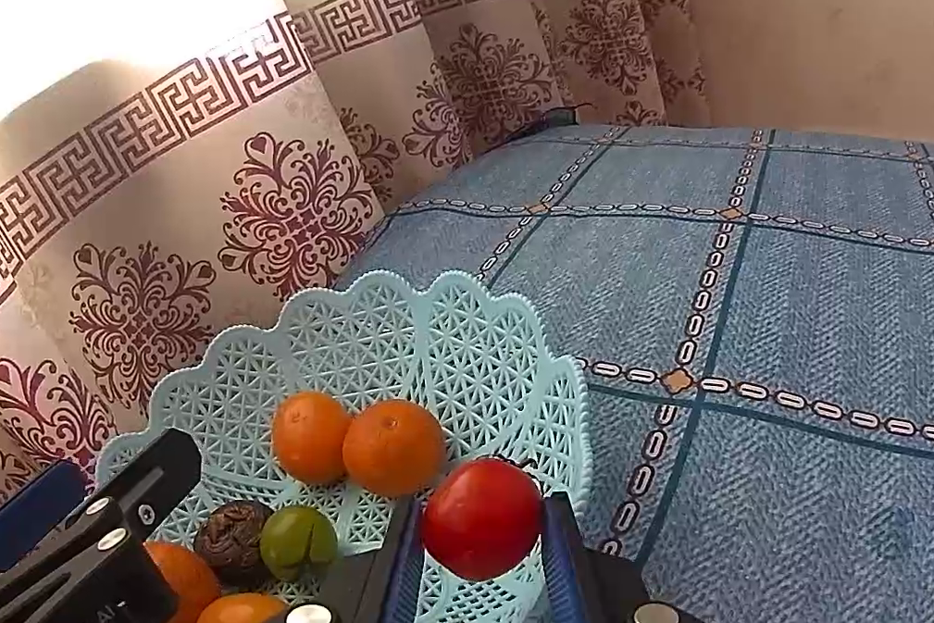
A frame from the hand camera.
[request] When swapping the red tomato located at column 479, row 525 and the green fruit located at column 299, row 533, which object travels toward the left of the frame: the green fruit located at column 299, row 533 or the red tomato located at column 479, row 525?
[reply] The red tomato
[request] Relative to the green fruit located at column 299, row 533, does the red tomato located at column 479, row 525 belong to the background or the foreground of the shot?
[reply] The foreground
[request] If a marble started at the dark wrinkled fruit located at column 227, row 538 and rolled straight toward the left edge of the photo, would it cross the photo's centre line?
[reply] No
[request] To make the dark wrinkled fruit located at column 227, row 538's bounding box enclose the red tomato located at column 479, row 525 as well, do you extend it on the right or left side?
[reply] Right
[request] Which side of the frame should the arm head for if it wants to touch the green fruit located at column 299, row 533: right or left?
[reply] Left
